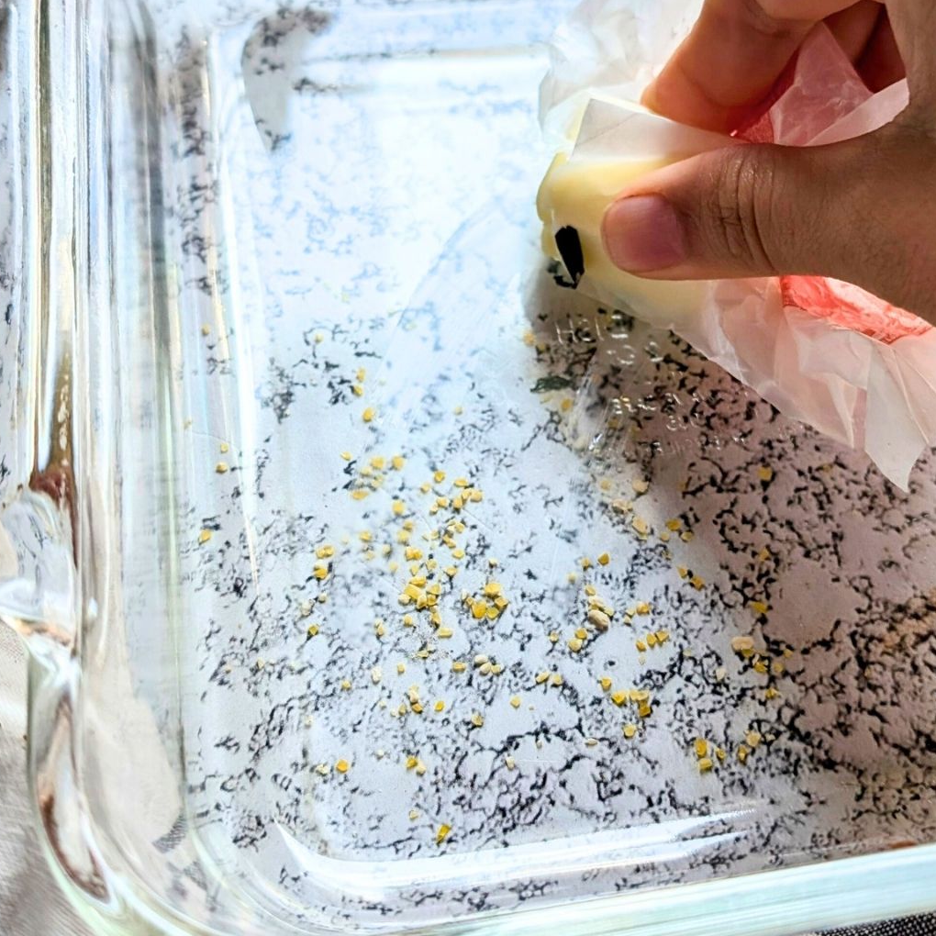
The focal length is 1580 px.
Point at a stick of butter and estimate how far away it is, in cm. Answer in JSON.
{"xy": [598, 183], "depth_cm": 25.9}
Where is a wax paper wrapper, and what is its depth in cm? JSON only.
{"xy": [745, 319], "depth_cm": 25.9}
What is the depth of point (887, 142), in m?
0.213
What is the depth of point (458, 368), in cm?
28.1
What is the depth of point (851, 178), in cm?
21.6
